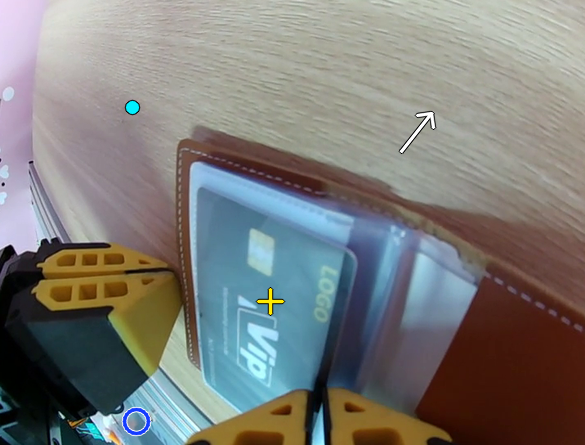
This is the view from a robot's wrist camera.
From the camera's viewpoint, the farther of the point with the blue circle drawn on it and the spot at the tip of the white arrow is the point with the blue circle drawn on it.
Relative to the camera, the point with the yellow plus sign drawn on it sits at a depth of 3.7 in.
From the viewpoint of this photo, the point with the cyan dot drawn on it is 5.5 in away.
